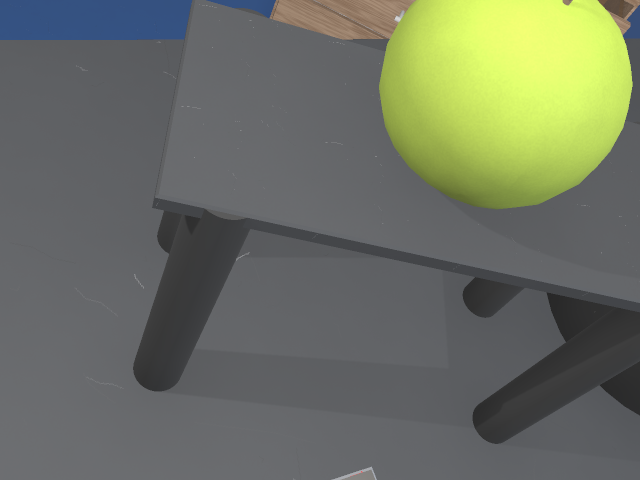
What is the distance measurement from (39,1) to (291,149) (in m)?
1.55

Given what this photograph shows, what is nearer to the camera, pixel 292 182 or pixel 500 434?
pixel 292 182

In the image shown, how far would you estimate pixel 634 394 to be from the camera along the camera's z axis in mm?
448

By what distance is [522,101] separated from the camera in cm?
22.4

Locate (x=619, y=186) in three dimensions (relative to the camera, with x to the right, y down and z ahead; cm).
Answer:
(12.5, -2.2, 31.8)

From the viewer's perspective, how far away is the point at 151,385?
365mm

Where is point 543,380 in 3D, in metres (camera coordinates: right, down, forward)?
(0.106, 0.067, 0.363)

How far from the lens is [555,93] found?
8.82 inches

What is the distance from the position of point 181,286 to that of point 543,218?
0.460ft

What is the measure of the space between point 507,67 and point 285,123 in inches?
3.36

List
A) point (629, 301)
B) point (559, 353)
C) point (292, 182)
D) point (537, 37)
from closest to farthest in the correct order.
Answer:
point (537, 37)
point (292, 182)
point (629, 301)
point (559, 353)

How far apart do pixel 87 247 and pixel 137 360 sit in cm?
7.4

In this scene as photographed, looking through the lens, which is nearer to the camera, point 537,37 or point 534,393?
point 537,37

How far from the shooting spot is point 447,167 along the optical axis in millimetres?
243

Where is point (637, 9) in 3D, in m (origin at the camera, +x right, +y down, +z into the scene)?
(1.000, -0.726, 2.405)

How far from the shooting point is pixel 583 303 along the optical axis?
0.45 m

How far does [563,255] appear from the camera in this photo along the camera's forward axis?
286 mm

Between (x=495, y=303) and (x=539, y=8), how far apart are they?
244mm

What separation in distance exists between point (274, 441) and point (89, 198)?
0.537 ft

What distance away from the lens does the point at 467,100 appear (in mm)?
228

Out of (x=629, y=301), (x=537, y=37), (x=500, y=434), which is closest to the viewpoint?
(x=537, y=37)

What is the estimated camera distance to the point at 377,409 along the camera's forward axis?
15.91 inches

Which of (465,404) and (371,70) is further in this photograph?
(465,404)
